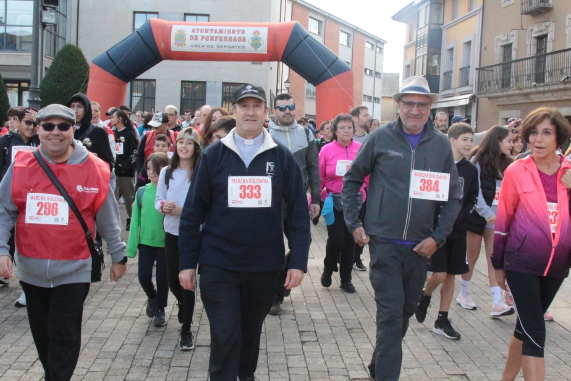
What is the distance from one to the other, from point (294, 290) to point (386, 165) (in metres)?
3.87

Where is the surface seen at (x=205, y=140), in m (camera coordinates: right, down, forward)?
(-0.70, -0.43, 6.28)

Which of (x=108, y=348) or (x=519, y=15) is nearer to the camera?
(x=108, y=348)

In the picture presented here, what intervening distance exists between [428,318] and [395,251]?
2.67 m

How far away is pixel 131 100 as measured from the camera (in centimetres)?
3733

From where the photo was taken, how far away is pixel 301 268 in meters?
4.23

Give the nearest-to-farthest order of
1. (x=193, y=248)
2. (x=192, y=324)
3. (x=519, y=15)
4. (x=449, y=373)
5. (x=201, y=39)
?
(x=193, y=248) < (x=449, y=373) < (x=192, y=324) < (x=201, y=39) < (x=519, y=15)

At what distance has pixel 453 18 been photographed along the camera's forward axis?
134 feet

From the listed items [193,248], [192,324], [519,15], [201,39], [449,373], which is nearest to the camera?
[193,248]

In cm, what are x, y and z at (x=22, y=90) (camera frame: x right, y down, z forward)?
(-1235, -467, 3391)

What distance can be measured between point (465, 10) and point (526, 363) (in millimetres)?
37258

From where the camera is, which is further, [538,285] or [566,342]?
[566,342]

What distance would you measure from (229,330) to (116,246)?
936 mm

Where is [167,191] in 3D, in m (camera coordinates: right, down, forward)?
(-1.00, 0.01, 6.10)

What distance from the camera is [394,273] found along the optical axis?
452cm

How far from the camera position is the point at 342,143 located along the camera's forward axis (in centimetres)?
836

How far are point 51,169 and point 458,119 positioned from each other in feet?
21.7

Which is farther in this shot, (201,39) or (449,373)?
(201,39)

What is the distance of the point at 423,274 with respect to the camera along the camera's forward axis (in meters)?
4.65

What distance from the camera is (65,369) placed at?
4018 mm

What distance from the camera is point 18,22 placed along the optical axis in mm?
32592

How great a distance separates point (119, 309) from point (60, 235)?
318 centimetres

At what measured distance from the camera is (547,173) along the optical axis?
4.36m
